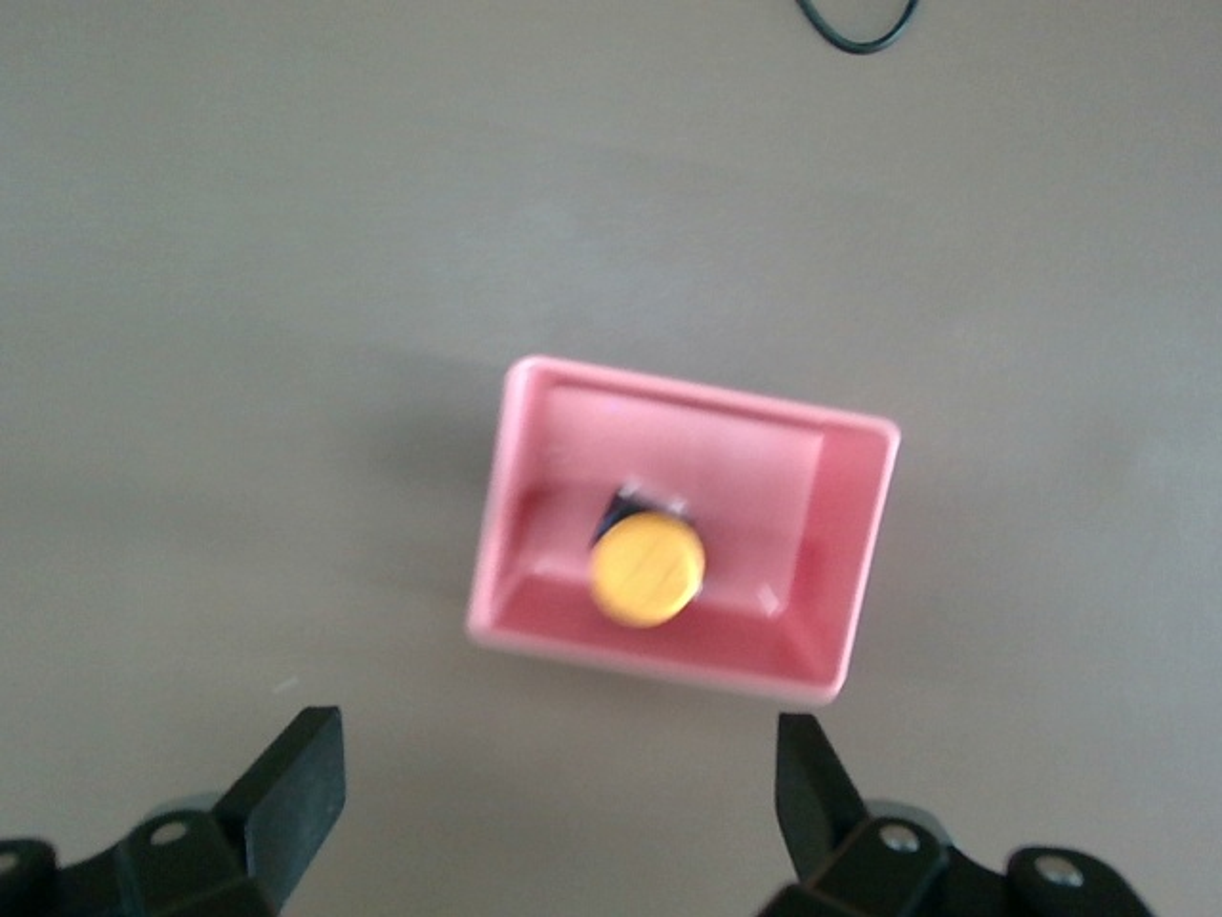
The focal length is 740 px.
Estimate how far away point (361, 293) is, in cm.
33.4
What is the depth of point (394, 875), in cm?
36.8
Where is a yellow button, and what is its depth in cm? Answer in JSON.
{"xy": [646, 564], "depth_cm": 26.0}
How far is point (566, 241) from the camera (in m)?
0.330
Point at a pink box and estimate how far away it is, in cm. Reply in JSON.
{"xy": [778, 482], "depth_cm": 34.2}
